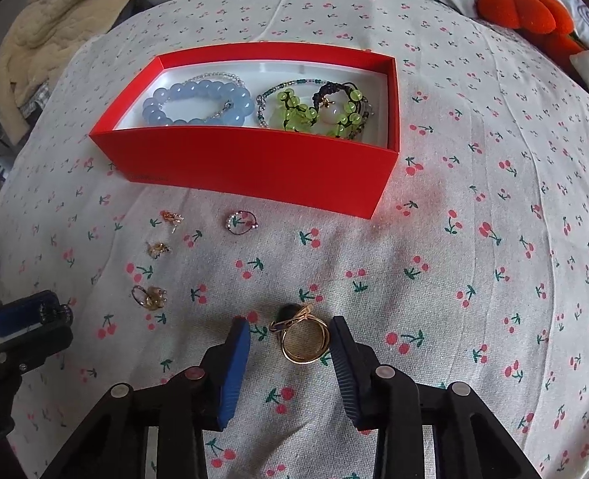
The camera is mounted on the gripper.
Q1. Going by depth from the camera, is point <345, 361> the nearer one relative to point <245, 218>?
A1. Yep

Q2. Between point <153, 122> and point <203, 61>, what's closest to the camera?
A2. Point <153, 122>

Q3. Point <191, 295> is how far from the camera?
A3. Roughly 130 millimeters

